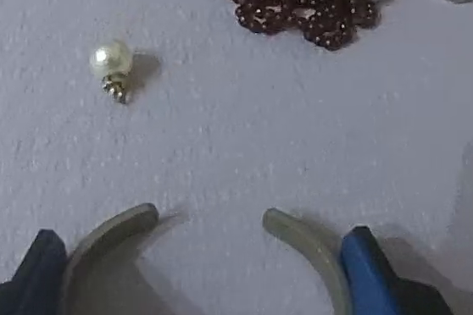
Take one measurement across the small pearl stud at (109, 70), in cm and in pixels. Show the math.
True span ≈ 1.6 cm
Edges: (106, 92), (114, 40)
Span in the image = √((114 − 106)² + (92 − 40)²) = 53 px
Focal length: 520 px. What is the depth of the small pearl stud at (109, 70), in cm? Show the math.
Distance from the camera = focal length × true span ÷ span in the image = 520 × 1.6 ÷ 53 = 15.7 cm
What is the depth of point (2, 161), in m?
0.142
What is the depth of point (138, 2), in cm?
18.3
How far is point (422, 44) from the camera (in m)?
0.173
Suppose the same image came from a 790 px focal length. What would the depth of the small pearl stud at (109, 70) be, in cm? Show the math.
Distance from the camera = focal length × true span ÷ span in the image = 790 × 1.6 ÷ 53 = 23.8 cm
